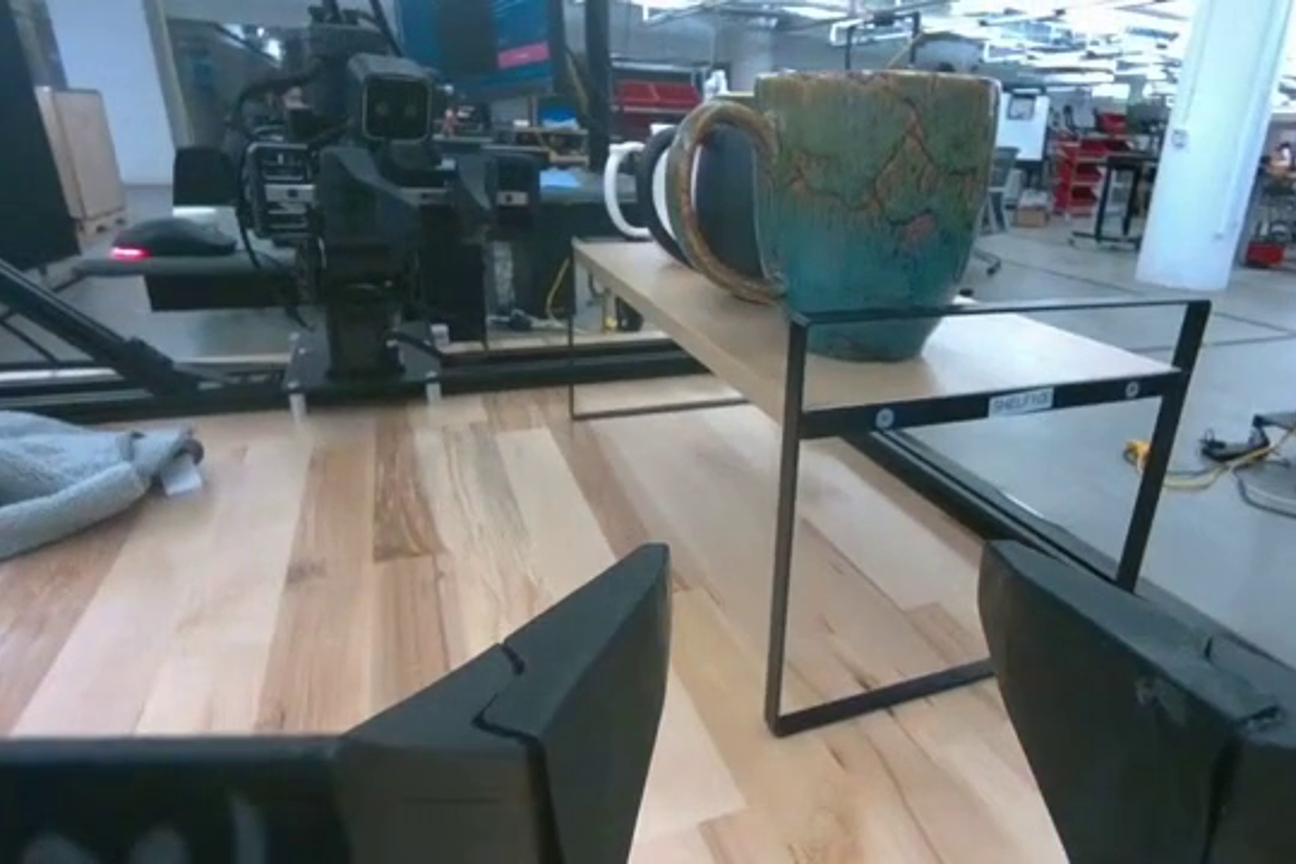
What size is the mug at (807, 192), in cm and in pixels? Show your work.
True size ≈ 12.4 cm
Edge pixels: (670, 192), (985, 192)
Apparent size = 985 − 670 = 315 px
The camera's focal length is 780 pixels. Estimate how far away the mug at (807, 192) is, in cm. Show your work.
Distance = focal length × true size / apparent size = 780 × 12.4 / 315 = 30.7 cm
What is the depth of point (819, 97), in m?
0.290
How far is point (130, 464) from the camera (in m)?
0.476
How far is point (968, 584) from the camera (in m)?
0.460
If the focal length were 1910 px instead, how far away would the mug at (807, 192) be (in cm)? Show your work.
Distance = focal length × true size / apparent size = 1910 × 12.4 / 315 = 75.2 cm
